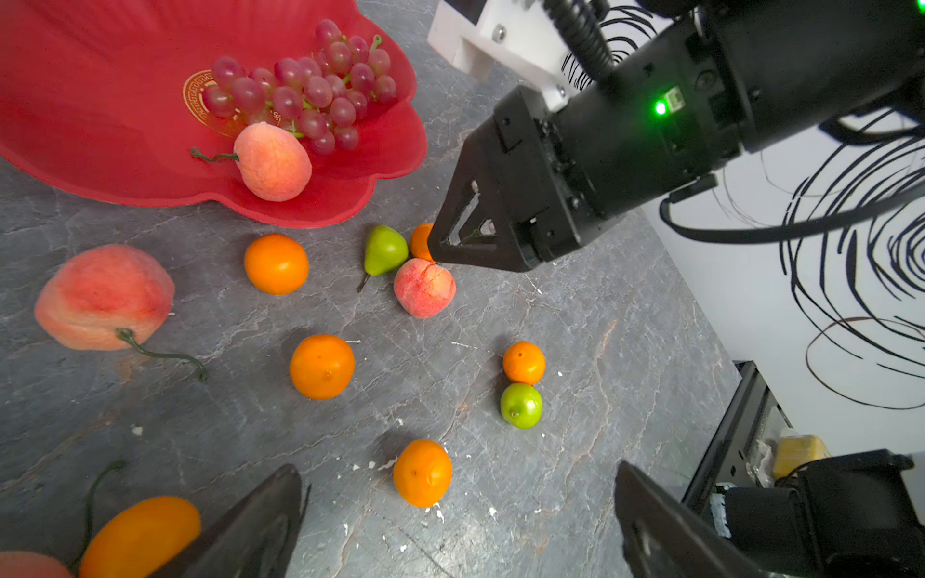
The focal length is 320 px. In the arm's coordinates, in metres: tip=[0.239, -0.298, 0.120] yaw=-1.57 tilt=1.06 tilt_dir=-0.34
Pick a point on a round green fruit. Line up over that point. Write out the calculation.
Round green fruit: pixel (521, 404)
Where the gripper would land: (351, 482)
Gap right in the picture: about 0.106 m
Gap up in the picture: about 0.045 m
Picture right, in the arm's axes = (cos(yaw), sin(yaw)) = (cos(-1.57), sin(-1.57)) = (0.001, -1.000)
Picture up, in the arm's axes = (-sin(yaw), cos(yaw)) = (1.000, 0.001)
Move = gap right * picture right + gap up * picture up = 0.106 * (0.001, -1.000) + 0.045 * (1.000, 0.001) = (0.045, -0.106) m
New position = tip + move = (0.239, -0.298) + (0.045, -0.106) = (0.284, -0.404) m
Length of the move = sqrt(0.045^2 + (-0.106)^2) = 0.115 m
Already lined up (within 0.02 m)? 0.115 >= 0.02, so no
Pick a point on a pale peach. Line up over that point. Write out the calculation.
Pale peach: pixel (273, 162)
Where the gripper would land: (351, 482)
Gap right in the picture: about -0.080 m
Gap up in the picture: about 0.155 m
Picture right, in the arm's axes = (cos(yaw), sin(yaw)) = (cos(-1.57), sin(-1.57)) = (0.001, -1.000)
Picture up, in the arm's axes = (-sin(yaw), cos(yaw)) = (1.000, 0.001)
Move = gap right * picture right + gap up * picture up = -0.080 * (0.001, -1.000) + 0.155 * (1.000, 0.001) = (0.155, 0.080) m
New position = tip + move = (0.239, -0.298) + (0.155, 0.080) = (0.394, -0.218) m
Length of the move = sqrt(0.155^2 + 0.080^2) = 0.174 m
Already lined up (within 0.02 m)? 0.174 >= 0.02, so no
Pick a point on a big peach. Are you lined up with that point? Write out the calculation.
Big peach: pixel (105, 298)
Where the gripper would land: (351, 482)
Gap right in the picture: about -0.116 m
Gap up in the picture: about 0.060 m
Picture right, in the arm's axes = (cos(yaw), sin(yaw)) = (cos(-1.57), sin(-1.57)) = (0.001, -1.000)
Picture up, in the arm's axes = (-sin(yaw), cos(yaw)) = (1.000, 0.001)
Move = gap right * picture right + gap up * picture up = -0.116 * (0.001, -1.000) + 0.060 * (1.000, 0.001) = (0.060, 0.116) m
New position = tip + move = (0.239, -0.298) + (0.060, 0.116) = (0.299, -0.182) m
Length of the move = sqrt(0.060^2 + 0.116^2) = 0.131 m
Lined up (within 0.02 m)? 0.131 >= 0.02, so no
